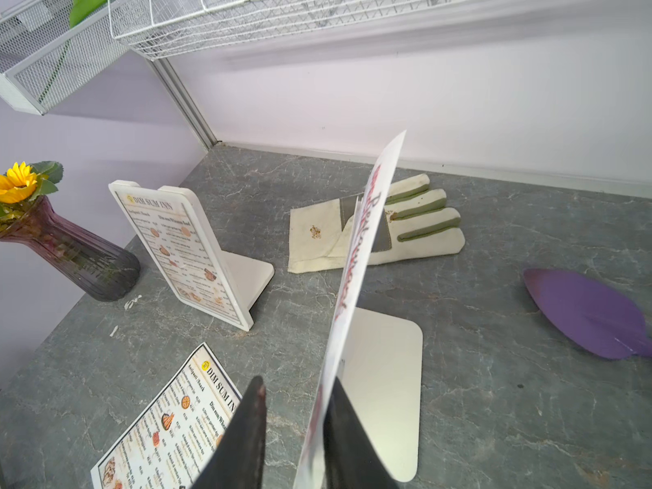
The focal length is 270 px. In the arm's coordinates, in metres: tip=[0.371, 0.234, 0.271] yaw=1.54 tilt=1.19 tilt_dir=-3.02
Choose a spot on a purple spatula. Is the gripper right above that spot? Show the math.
Purple spatula: pixel (600, 320)
Spot straight below the gripper: (378, 454)
Offset right in the image ≈ 0.232 m
Offset up in the image ≈ 0.095 m
Image right, in the arm's axes = (cos(yaw), sin(yaw)) = (cos(1.54), sin(1.54)) = (0.031, 1.000)
Image up, in the arm's axes = (-sin(yaw), cos(yaw)) = (-1.000, 0.031)
Move = offset right * image right + offset up * image up = 0.232 * (0.031, 1.000) + 0.095 * (-1.000, 0.031) = (-0.088, 0.235) m
Goal = tip + move = (0.371, 0.234) + (-0.088, 0.235) = (0.283, 0.469) m
Distance to move = sqrt((-0.088)^2 + 0.235^2) = 0.251 m
Lined up (within 0.02 m)? 0.251 >= 0.02, so no
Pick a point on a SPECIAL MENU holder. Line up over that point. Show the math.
SPECIAL MENU holder: pixel (217, 280)
Spot straight below the gripper: (378, 454)
Offset right in the image ≈ -0.162 m
Offset up in the image ≈ 0.167 m
Image right, in the arm's axes = (cos(yaw), sin(yaw)) = (cos(1.54), sin(1.54)) = (0.031, 1.000)
Image up, in the arm's axes = (-sin(yaw), cos(yaw)) = (-1.000, 0.031)
Move = offset right * image right + offset up * image up = -0.162 * (0.031, 1.000) + 0.167 * (-1.000, 0.031) = (-0.172, -0.157) m
Goal = tip + move = (0.371, 0.234) + (-0.172, -0.157) = (0.199, 0.077) m
Distance to move = sqrt((-0.172)^2 + (-0.157)^2) = 0.233 m
Lined up already (within 0.02 m)? 0.233 >= 0.02, so no
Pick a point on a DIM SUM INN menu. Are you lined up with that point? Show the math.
DIM SUM INN menu: pixel (160, 455)
Spot straight below the gripper: (378, 454)
Offset right in the image ≈ -0.271 m
Offset up in the image ≈ 0.002 m
Image right, in the arm's axes = (cos(yaw), sin(yaw)) = (cos(1.54), sin(1.54)) = (0.031, 1.000)
Image up, in the arm's axes = (-sin(yaw), cos(yaw)) = (-1.000, 0.031)
Move = offset right * image right + offset up * image up = -0.271 * (0.031, 1.000) + 0.002 * (-1.000, 0.031) = (-0.010, -0.271) m
Goal = tip + move = (0.371, 0.234) + (-0.010, -0.271) = (0.361, -0.037) m
Distance to move = sqrt((-0.010)^2 + (-0.271)^2) = 0.271 m
Lined up (within 0.02 m)? 0.271 >= 0.02, so no
